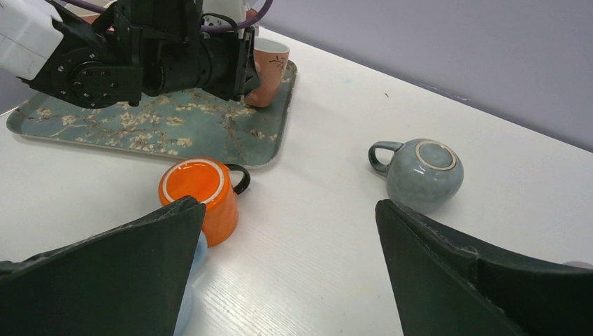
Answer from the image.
Q1. Scanning the camera image from right to left, does the orange mug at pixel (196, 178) show up earlier than the gripper?
A1. No

Q2. In the camera's view, shifting the gripper which way, left or right, would widen the sideways gap to the orange mug?
A2. Right

